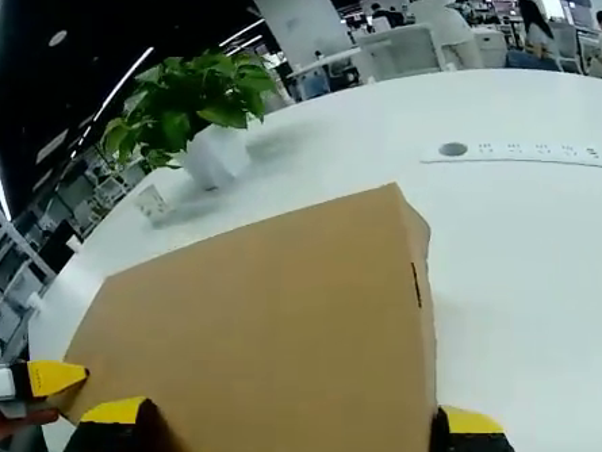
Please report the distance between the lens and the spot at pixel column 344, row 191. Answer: Roughly 14in
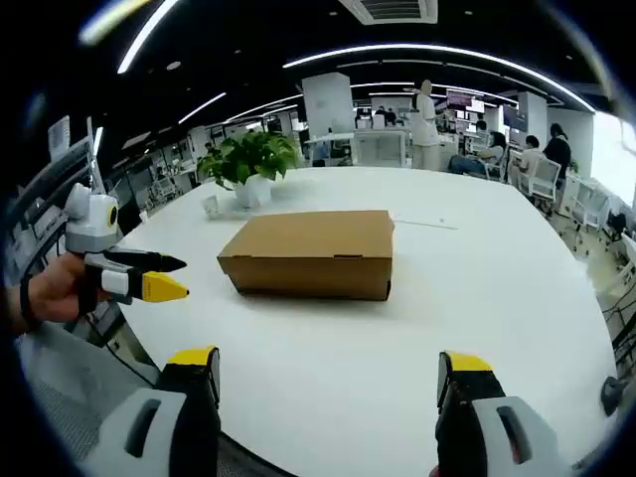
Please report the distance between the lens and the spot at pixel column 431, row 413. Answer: Roughly 7in
